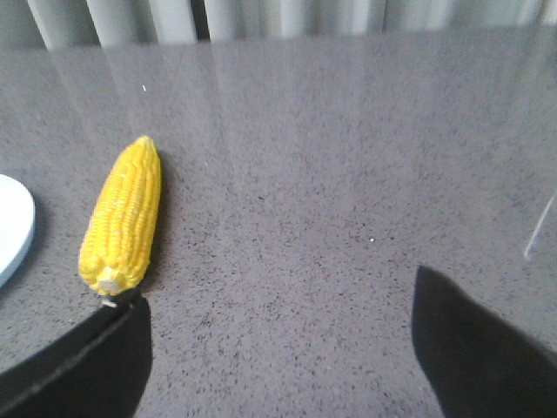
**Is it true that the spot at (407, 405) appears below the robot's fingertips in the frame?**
Yes.

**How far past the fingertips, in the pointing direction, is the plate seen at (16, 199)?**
I'd say 27.8cm.

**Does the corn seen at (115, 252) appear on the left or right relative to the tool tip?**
Left!

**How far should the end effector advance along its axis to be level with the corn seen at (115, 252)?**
That'd be 18.0cm.

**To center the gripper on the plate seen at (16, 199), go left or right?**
It's left for the plate seen at (16, 199).

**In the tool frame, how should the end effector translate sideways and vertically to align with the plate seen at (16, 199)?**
You'd move 24.7cm to the left and 7.1cm down.

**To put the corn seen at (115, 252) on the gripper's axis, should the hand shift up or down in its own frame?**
You'd move down.

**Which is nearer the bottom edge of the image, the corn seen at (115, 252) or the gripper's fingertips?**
The gripper's fingertips are closer to the bottom edge than the corn seen at (115, 252).

